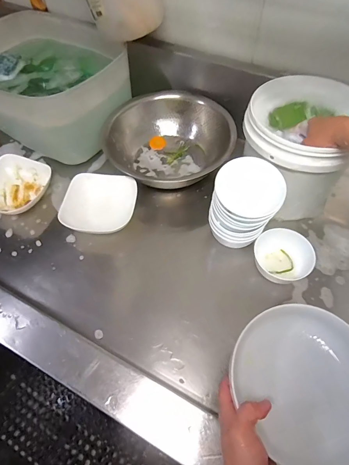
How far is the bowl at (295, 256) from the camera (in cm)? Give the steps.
Endpoints: (253, 255), (316, 255)
True span ≈ 11.9 cm
Span in pixels = 316 - 253 = 63 px
Focal length ≈ 300 px
Depth = focal length × true span / span in pixels = 300 × 11.9 / 63 = 56.7 cm
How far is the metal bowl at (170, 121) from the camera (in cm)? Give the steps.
Endpoints: (101, 139), (237, 139)
True span ≈ 32.7 cm
Span in pixels = 237 - 101 = 136 px
Depth = focal length × true span / span in pixels = 300 × 32.7 / 136 = 72.1 cm
